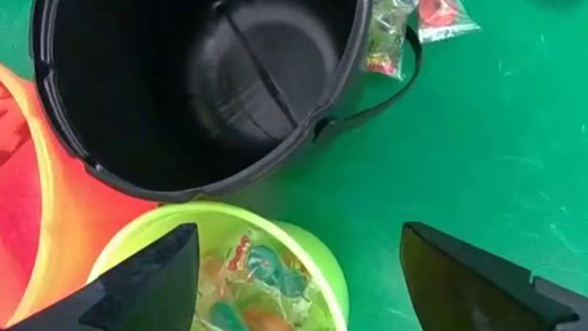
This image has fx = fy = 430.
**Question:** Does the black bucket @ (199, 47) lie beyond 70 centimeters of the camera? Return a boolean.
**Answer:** False

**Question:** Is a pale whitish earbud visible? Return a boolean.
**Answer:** False

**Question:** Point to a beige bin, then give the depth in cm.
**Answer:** I don't see any beige bin in this image.

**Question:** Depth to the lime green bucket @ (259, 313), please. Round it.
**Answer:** About 29 centimeters

